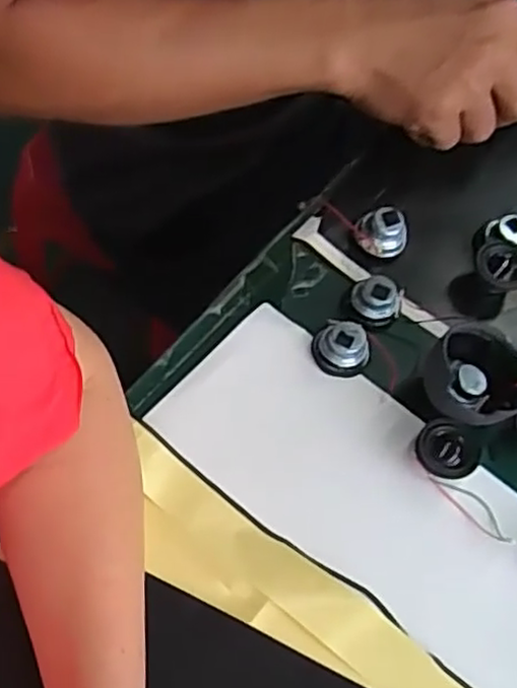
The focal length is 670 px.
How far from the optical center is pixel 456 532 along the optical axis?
0.402m

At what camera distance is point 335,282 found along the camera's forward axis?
48.1 centimetres

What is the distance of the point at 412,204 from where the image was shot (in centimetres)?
52.1

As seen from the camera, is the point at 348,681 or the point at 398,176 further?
the point at 398,176

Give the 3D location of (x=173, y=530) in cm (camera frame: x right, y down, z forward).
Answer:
(-4.9, 10.6, 36.8)

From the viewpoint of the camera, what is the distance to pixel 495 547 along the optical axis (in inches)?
15.73

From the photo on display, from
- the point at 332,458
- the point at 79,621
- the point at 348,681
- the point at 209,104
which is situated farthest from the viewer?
the point at 209,104

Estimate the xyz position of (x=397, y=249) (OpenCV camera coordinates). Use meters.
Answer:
(0.088, -0.056, 0.496)

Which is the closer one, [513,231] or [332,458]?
[332,458]

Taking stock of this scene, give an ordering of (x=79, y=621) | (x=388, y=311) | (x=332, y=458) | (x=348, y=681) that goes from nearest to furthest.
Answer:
(x=79, y=621)
(x=348, y=681)
(x=332, y=458)
(x=388, y=311)

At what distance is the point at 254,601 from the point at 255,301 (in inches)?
7.83

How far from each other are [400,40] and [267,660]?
394mm

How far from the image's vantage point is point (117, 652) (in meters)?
0.279

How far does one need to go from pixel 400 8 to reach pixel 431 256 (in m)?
0.151

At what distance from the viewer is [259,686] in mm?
330

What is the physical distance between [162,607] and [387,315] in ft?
0.784

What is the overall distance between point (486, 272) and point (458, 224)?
5.0cm

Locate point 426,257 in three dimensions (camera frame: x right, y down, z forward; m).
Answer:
(0.108, -0.051, 0.504)

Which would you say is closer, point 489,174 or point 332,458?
point 332,458

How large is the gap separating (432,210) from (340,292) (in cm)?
9.5

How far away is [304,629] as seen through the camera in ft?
1.142

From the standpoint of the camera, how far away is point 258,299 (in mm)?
465

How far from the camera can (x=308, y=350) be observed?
45.0 cm
